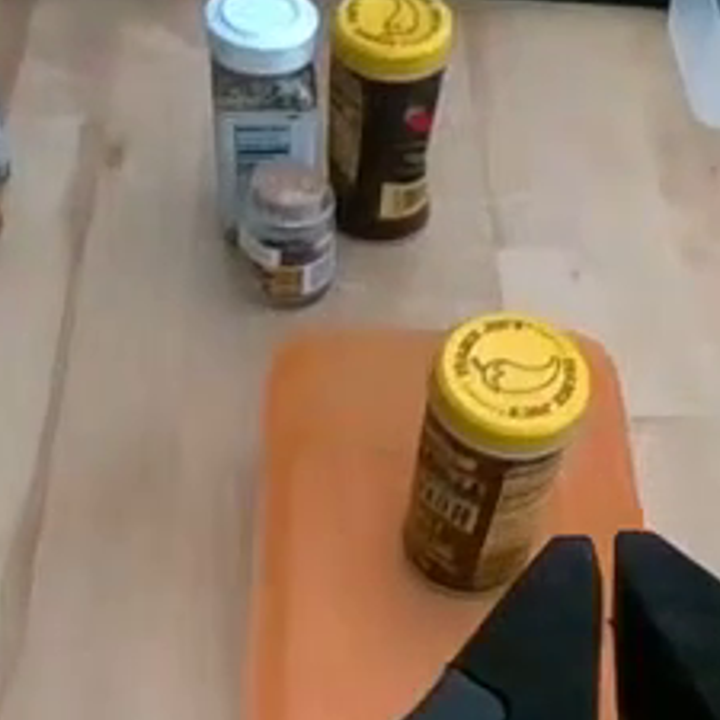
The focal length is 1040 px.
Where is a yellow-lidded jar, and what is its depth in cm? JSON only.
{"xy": [395, 20], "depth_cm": 41.6}
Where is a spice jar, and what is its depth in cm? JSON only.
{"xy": [507, 392], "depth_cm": 31.1}
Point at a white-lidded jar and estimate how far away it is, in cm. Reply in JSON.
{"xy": [257, 11], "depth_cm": 40.7}
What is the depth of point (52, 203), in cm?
47.4
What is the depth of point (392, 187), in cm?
46.1
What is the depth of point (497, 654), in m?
0.076
